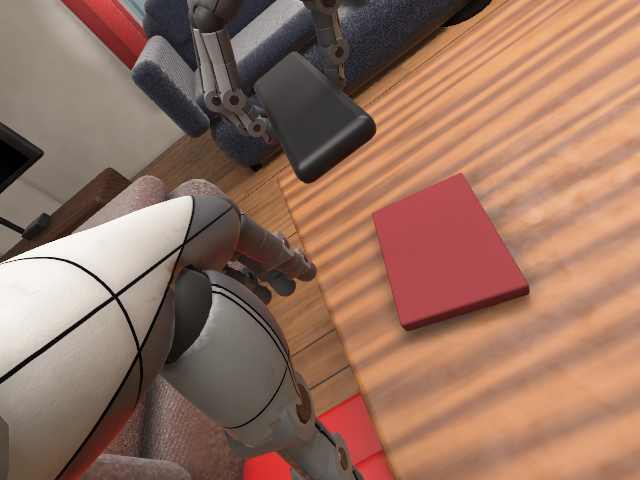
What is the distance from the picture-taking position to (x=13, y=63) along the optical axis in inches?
98.23

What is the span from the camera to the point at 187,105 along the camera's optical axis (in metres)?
1.563

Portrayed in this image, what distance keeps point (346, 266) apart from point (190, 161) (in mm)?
2458

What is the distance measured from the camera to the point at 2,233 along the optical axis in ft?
8.396

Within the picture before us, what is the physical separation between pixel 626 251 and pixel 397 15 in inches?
65.13

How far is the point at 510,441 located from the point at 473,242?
0.759 feet

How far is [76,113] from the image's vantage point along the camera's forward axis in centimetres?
281.2

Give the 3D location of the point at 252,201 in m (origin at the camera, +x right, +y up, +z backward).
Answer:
(-0.368, 0.210, -1.778)

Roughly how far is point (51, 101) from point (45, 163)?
23.48 inches

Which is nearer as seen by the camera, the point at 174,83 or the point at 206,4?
the point at 206,4

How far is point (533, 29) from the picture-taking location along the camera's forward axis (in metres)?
0.666

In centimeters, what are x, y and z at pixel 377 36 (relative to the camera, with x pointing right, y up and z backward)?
(28.7, 101.6, -162.8)

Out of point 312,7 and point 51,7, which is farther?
point 51,7

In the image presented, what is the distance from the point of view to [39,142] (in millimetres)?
2866

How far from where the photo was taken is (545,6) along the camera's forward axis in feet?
2.256

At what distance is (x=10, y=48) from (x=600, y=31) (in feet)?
11.599

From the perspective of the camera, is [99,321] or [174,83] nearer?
[99,321]

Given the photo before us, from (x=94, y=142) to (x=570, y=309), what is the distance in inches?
143.89

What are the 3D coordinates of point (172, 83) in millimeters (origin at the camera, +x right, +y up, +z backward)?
(-680, 722, -1503)

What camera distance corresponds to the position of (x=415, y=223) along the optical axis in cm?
51.3

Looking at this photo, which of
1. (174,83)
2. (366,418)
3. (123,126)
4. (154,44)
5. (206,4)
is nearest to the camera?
(206,4)

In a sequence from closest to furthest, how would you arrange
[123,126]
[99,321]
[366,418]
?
[99,321]
[366,418]
[123,126]

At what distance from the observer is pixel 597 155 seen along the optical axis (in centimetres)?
44.9
